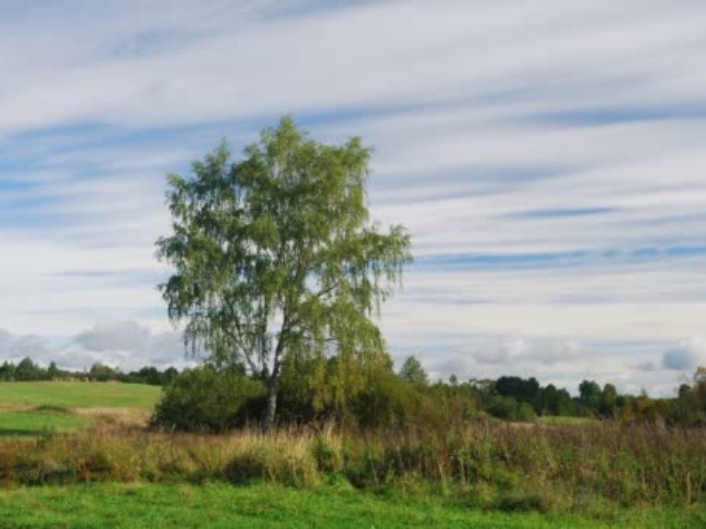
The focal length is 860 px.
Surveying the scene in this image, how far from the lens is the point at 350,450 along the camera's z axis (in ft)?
66.1

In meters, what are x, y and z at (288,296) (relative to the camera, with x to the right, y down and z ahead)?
(-2.74, 1.35, 36.49)

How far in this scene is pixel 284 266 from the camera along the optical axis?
3667 cm

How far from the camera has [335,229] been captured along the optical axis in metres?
37.7

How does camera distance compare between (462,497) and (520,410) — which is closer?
(462,497)

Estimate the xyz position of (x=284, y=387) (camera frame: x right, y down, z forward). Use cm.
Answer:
(-301, 536, 3739)

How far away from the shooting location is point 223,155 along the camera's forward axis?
129 feet

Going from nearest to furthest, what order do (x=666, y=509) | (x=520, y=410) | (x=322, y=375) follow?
1. (x=666, y=509)
2. (x=322, y=375)
3. (x=520, y=410)

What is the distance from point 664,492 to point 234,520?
872 centimetres

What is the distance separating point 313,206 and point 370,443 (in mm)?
18687

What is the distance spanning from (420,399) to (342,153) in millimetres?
11464

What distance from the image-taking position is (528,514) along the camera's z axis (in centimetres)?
1530

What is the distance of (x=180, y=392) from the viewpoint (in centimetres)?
3818

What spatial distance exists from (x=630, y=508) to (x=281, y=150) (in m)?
25.6

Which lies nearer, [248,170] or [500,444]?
[500,444]

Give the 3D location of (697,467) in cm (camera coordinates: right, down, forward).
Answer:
(721, 426, 1826)

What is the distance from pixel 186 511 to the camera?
14789 millimetres

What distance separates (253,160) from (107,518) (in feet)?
84.7

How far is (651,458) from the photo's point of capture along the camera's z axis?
18339mm

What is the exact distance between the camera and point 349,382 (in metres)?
36.2

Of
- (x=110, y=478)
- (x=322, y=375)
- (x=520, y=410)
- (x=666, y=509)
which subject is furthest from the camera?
(x=520, y=410)

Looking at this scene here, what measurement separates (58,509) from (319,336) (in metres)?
21.4
